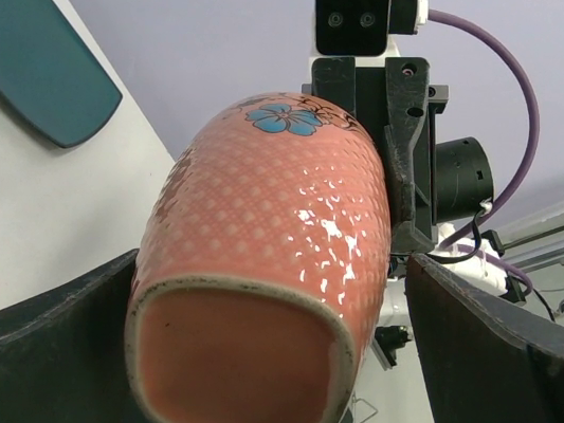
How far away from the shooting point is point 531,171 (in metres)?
0.798

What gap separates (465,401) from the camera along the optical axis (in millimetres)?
96

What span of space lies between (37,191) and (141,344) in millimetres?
441

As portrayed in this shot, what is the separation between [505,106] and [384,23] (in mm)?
581

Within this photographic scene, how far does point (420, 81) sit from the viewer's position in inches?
8.81

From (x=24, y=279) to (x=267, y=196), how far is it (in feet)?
1.318

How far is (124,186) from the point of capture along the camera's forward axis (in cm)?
60.9

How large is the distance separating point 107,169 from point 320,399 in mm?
549

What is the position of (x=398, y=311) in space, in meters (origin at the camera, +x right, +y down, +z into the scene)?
(0.136, 0.117, 0.532)

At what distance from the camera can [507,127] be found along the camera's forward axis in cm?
76.0

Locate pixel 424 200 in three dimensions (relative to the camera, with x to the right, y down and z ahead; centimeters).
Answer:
(6.9, -0.5, 21.9)

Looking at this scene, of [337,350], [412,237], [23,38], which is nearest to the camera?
[337,350]

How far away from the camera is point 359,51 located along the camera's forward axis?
0.264m

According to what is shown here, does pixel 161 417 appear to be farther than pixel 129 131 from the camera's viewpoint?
No

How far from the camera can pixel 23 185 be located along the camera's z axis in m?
0.466

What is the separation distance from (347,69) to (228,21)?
1.665ft

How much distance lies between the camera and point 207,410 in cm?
10.6

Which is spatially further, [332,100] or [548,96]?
[548,96]

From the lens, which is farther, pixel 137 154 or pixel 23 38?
pixel 137 154

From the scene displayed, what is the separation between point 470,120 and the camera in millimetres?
759

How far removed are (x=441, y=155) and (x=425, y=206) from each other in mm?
99

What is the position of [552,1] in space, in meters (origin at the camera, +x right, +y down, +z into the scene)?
(0.394, -0.305, 0.645)

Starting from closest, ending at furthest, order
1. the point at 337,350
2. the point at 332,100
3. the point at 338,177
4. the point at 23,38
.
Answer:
the point at 337,350, the point at 338,177, the point at 332,100, the point at 23,38
